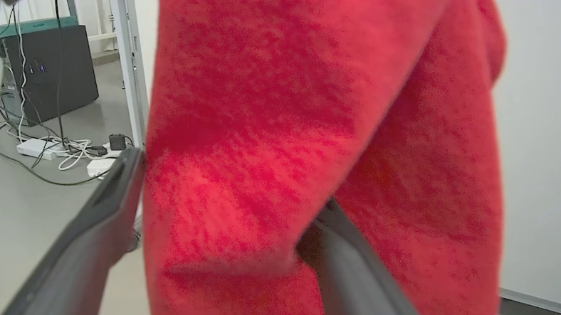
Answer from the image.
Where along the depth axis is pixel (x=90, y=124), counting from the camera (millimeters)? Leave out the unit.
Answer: 1716
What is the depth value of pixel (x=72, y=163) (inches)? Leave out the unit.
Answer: 49.6
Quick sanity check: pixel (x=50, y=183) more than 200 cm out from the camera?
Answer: no
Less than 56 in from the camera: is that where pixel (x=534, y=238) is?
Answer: yes
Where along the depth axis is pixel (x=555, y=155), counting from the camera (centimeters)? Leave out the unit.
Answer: 58.9
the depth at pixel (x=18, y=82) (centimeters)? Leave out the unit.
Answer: 146.4
